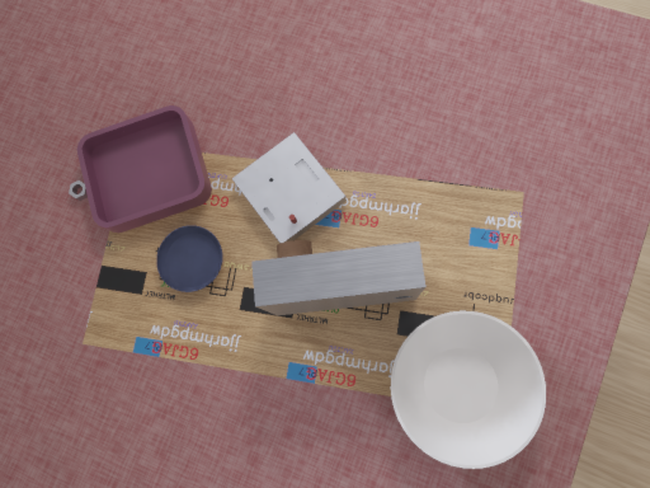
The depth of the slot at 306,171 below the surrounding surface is 0.004 meters.
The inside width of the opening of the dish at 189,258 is 0.097 meters.
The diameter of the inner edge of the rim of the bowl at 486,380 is 0.186 meters.
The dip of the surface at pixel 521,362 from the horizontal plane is 50 deg.
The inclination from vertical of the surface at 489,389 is 90 deg.
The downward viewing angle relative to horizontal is 77 deg.
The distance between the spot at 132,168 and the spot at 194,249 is 0.167 meters.
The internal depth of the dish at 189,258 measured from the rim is 0.014 meters.
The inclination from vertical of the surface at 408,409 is 40 deg.
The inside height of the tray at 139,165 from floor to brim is 0.028 meters.
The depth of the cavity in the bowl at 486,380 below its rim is 0.051 meters.
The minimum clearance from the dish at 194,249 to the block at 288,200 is 0.070 meters.
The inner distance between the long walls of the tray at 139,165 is 0.140 meters.
